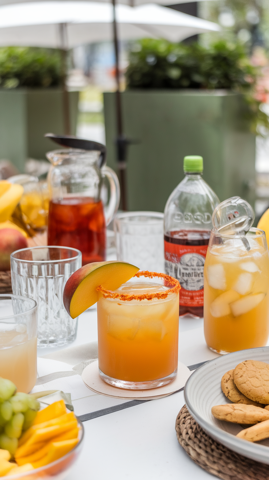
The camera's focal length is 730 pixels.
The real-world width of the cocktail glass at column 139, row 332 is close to 7.7cm.
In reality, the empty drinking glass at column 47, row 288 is 8.1cm wide.
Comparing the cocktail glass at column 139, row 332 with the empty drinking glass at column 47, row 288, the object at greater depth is the empty drinking glass.
